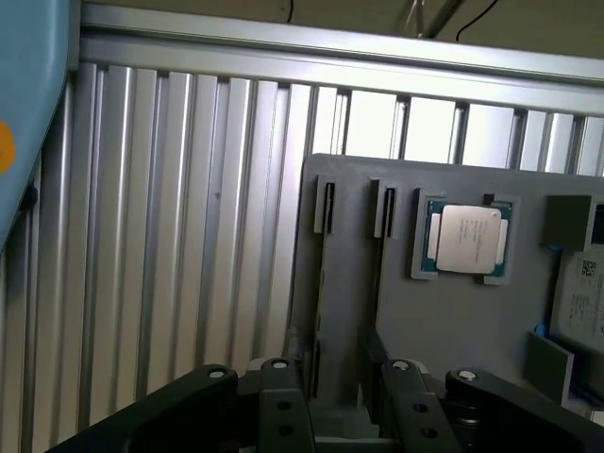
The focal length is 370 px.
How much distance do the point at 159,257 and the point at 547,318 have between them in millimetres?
267

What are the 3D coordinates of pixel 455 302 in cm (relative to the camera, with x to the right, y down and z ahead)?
(10.3, 4.8, 24.8)

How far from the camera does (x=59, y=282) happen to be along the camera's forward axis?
0.255 m

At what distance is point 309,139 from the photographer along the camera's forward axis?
0.818 ft

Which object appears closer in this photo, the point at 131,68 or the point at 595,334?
the point at 595,334

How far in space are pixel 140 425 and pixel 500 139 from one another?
0.259 meters

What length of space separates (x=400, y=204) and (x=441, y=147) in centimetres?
4.9

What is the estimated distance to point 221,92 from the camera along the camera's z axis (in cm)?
24.9

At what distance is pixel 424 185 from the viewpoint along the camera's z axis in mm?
241

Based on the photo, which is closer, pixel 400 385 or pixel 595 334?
pixel 400 385

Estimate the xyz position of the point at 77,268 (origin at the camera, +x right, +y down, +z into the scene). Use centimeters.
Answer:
(-15.4, 2.6, 25.4)

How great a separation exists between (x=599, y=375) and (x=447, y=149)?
6.17 inches

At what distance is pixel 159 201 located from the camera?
0.252 metres

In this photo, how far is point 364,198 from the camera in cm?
24.3

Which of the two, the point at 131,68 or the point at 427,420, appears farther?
the point at 131,68

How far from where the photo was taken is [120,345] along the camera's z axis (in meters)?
0.259

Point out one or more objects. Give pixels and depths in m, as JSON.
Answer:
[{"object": "ribbed metal table", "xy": [169, 236], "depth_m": 0.253}, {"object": "processor chip", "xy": [467, 238], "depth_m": 0.231}]

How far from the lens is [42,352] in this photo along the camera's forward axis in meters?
0.258
